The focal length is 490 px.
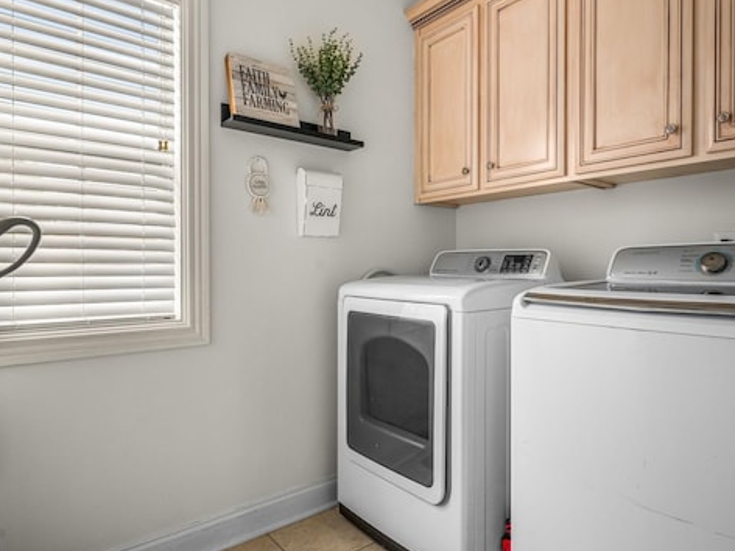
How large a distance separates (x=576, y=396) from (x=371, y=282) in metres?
0.96

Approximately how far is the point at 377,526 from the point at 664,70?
200 centimetres

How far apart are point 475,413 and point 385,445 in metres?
0.45

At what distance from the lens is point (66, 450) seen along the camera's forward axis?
1687mm

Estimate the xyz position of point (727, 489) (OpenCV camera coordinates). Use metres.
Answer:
(0.82, 0.49, 1.10)

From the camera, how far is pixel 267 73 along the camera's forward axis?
6.70 feet

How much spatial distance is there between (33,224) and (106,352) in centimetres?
62

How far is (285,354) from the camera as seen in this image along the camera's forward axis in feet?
7.20

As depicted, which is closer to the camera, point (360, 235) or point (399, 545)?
point (399, 545)

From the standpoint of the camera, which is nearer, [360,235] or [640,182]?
[640,182]

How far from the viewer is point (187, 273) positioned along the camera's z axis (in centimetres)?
190

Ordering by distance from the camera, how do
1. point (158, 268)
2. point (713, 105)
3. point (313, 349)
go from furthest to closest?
1. point (313, 349)
2. point (158, 268)
3. point (713, 105)

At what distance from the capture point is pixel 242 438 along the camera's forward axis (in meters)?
2.08

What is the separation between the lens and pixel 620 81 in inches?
68.4

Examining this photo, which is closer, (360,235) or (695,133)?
(695,133)

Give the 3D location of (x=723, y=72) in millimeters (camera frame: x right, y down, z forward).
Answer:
(1118, -639, 1491)

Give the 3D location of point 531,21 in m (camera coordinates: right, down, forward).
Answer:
(0.68, -1.06, 1.99)

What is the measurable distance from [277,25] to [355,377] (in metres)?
1.56

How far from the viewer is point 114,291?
5.87 ft

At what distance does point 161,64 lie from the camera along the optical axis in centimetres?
186

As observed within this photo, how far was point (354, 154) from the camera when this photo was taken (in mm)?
2377

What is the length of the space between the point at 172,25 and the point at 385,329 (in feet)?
4.69

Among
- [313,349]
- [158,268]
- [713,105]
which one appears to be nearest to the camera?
[713,105]
